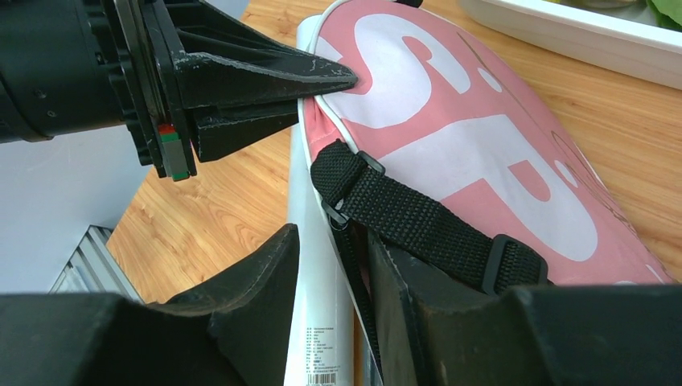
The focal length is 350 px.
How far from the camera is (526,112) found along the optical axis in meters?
0.207

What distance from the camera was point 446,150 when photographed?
15.0cm

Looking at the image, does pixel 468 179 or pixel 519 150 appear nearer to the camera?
pixel 468 179

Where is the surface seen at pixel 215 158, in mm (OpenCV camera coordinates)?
(-57, -15, 161)

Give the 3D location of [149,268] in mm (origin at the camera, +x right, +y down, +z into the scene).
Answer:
(-267, 110, 487)

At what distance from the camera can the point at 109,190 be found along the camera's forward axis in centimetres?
57.2

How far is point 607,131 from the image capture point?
0.902ft

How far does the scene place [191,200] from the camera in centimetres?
48.4

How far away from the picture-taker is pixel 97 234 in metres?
0.573

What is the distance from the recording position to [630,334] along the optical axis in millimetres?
31

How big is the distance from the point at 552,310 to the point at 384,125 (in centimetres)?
12.8

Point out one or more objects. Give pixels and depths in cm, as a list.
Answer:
- pink racquet cover [449, 121]: 15.8 cm

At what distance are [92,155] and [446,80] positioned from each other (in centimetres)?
56.0

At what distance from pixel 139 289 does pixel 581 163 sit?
1.756 ft

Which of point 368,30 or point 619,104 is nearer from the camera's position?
point 368,30

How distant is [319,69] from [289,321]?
0.112 m

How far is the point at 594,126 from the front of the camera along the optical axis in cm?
28.0
